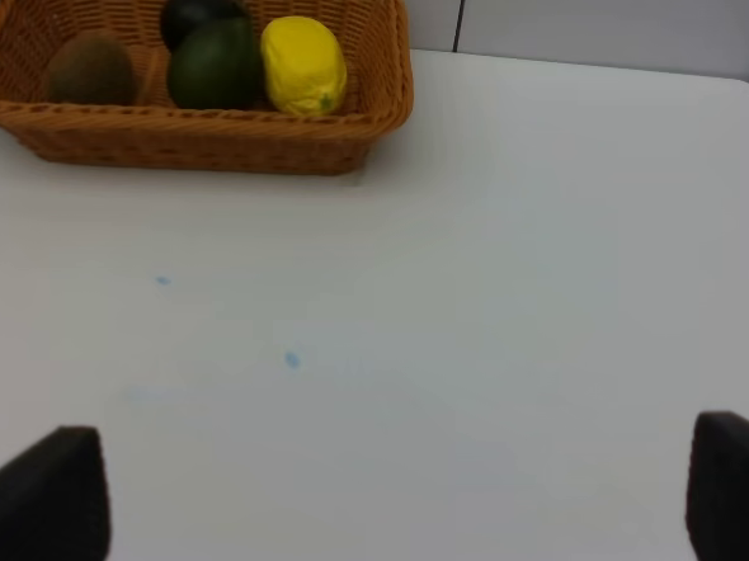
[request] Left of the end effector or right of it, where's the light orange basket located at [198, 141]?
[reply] left
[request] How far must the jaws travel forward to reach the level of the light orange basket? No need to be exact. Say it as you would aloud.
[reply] four hundred ten millimetres
